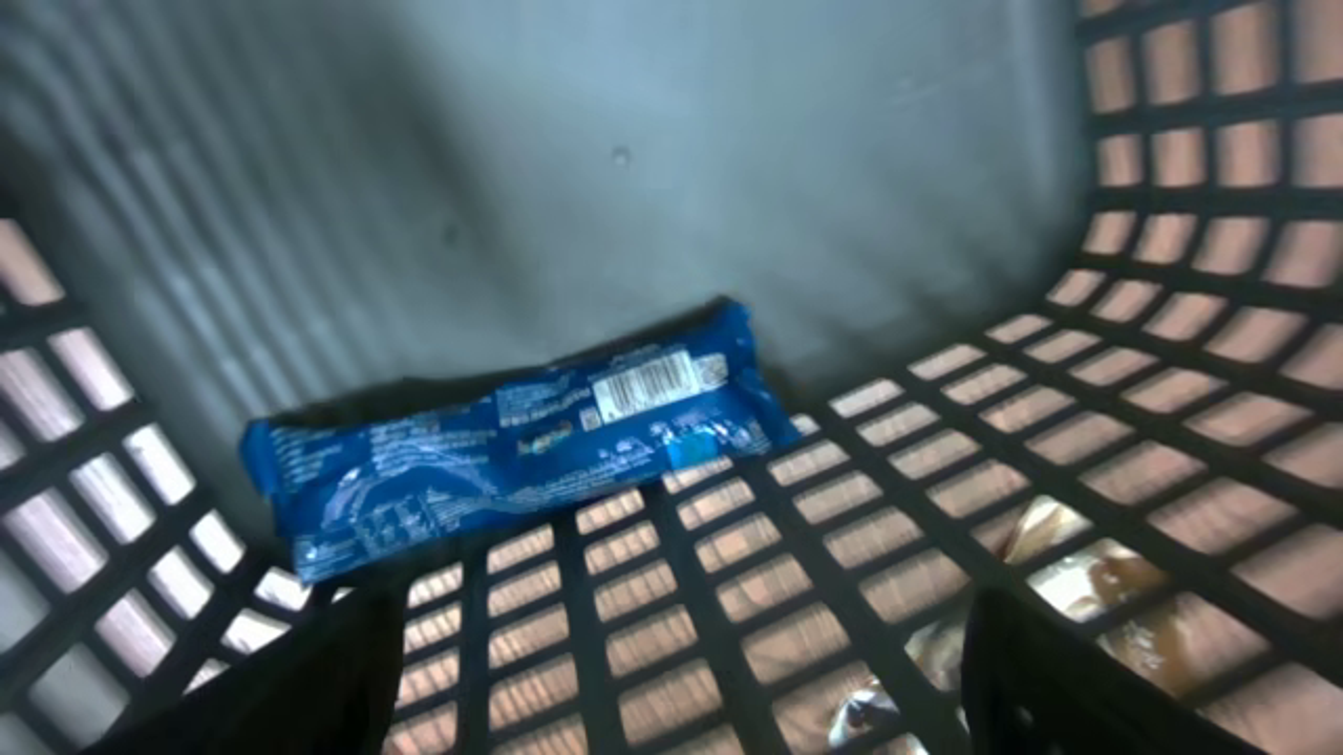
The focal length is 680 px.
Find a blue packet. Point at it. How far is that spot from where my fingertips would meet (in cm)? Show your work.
Where the fingertips would meet: pixel (668, 620), depth ≈ 9.5 cm
Blue packet: pixel (580, 430), depth ≈ 24.3 cm
Ahead = object depth − fingertip depth = 24.3 − 9.5 = 14.8 cm
Right of the fingertips ≈ -3.3 cm
Down from the fingertips ≈ -1.6 cm
Distance = √(ahead² + right² + down²) = √(14.8² + (-3.3)² + (-1.6)²) = 15.2 cm
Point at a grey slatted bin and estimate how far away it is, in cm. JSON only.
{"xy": [668, 621], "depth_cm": 20.0}
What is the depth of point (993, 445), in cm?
21.7
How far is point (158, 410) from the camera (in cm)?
22.4
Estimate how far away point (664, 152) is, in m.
0.25
